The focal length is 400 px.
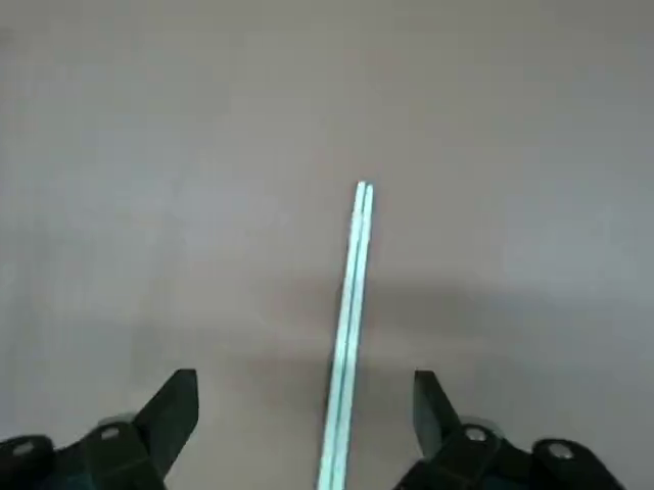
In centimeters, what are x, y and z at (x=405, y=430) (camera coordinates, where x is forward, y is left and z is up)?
(25.6, -5.0, -11.7)

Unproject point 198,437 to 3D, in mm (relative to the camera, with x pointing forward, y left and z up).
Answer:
(252, 83, -120)

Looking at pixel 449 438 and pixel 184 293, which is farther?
pixel 184 293

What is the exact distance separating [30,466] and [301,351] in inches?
6.85

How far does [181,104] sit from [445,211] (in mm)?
185

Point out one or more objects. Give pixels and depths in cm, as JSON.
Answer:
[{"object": "chopsticks", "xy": [347, 328], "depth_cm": 25.5}]

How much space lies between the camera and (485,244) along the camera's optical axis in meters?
0.260

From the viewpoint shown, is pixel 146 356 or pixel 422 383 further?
pixel 146 356

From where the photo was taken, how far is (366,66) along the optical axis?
25.9cm

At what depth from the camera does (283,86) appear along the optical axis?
10.13 inches

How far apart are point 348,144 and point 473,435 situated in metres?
0.200

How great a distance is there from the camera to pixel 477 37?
262 mm

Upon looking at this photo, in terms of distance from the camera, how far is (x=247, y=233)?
0.255m

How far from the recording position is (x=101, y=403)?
0.250m

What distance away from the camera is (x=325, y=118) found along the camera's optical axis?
0.258 m

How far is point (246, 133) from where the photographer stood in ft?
0.840

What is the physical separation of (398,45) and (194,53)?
0.133 m

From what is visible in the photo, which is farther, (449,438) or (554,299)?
(554,299)
